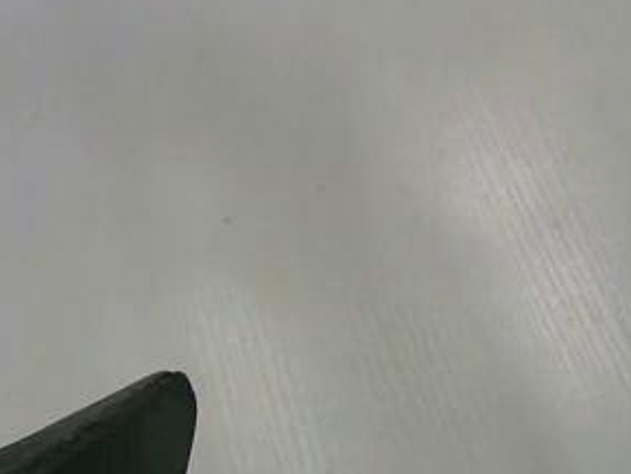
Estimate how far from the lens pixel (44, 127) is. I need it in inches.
18.0
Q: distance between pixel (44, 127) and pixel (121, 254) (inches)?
3.3
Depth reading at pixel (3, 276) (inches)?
17.1
